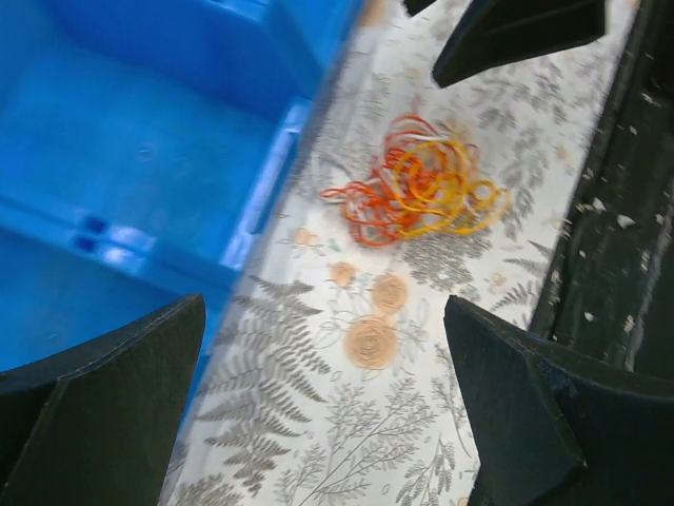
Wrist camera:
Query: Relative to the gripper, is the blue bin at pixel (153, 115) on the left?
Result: Yes
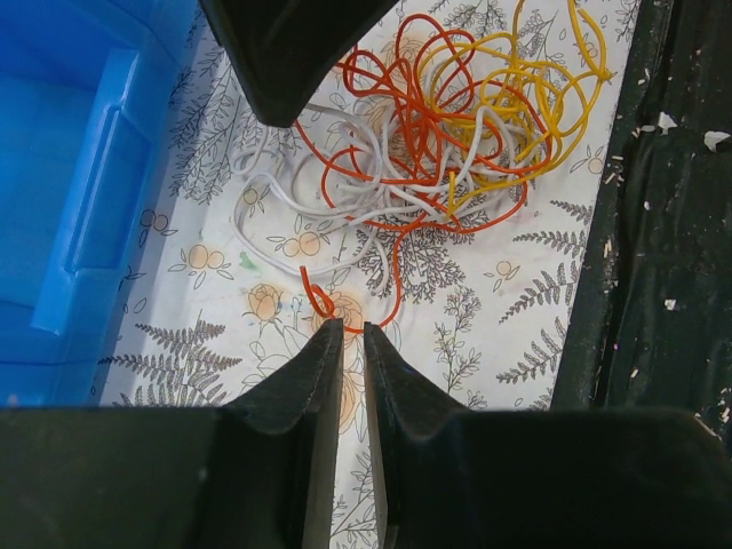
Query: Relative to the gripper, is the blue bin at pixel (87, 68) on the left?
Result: Yes
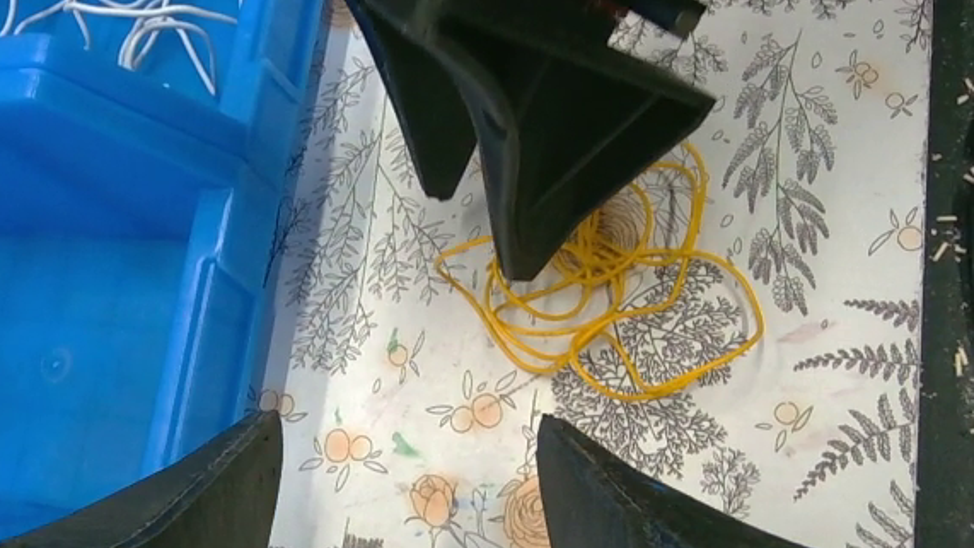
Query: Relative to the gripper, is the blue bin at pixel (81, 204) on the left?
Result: Yes
